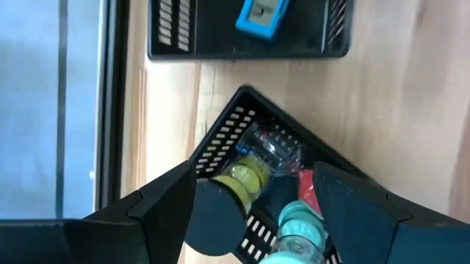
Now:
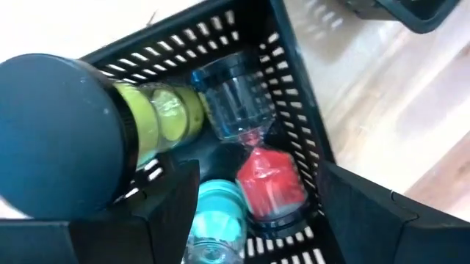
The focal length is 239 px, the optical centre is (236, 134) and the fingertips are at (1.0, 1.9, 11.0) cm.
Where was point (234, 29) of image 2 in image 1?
[249, 110]
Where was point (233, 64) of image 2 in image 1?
[254, 131]
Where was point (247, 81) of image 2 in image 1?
[269, 136]
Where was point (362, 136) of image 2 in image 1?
[382, 123]
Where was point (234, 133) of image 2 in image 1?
[278, 169]
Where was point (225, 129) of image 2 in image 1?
[271, 169]
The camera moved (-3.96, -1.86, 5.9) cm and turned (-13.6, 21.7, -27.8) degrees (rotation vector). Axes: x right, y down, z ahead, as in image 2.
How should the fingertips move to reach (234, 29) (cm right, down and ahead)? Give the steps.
Match in image 1: (249, 110)
Lens distortion: small
Corrected for the turn = (249, 110) rotated by (13.6, -21.7, 27.8) degrees = (183, 36)
Shift in x = 183 - 234 = -51 px
Pixels from centre = 183 - 236 = -53 px
Depth = (focal length · move right - pixels from centre · move ahead) / shift = (239 · (-3.96) - (-53) · 5.9) / (-51) = (-946.44 - (-312.7)) / (-51) = -633.74 / (-51) = 12.4 cm
Right of the camera = (x - centre x) · depth / focal length = (234 - 236) · 12.4 / 239 = -0.1 cm
Down from the camera = (y - centre y) · depth / focal length = (29 - 134) · 12.4 / 239 = -5.4 cm
Offset = (right, down, depth) - fingertips = (-0.1, -5.4, 12.4) - (1.0, 1.9, 11.0) = (-1.1, -7.3, 1.4) cm
Between the fingers? no
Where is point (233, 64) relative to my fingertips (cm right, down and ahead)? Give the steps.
Match in image 1: (254, 131)
Lens distortion: small
Corrected for the turn = (254, 131) rotated by (13.6, -21.7, 27.8) degrees = (177, 60)
Shift in x = 177 - 233 = -56 px
Pixels from centre = 177 - 236 = -59 px
Depth = (focal length · move right - pixels from centre · move ahead) / shift = (239 · (-3.96) - (-59) · 5.9) / (-56) = (-946.44 - (-348.1)) / (-56) = -598.34 / (-56) = 10.7 cm
Right of the camera = (x - centre x) · depth / focal length = (233 - 236) · 10.7 / 239 = -0.1 cm
Down from the camera = (y - centre y) · depth / focal length = (64 - 134) · 10.7 / 239 = -3.1 cm
Offset = (right, down, depth) - fingertips = (-0.1, -3.1, 10.7) - (1.0, 1.9, 11.0) = (-1.1, -5.0, -0.3) cm
Between the fingers? no
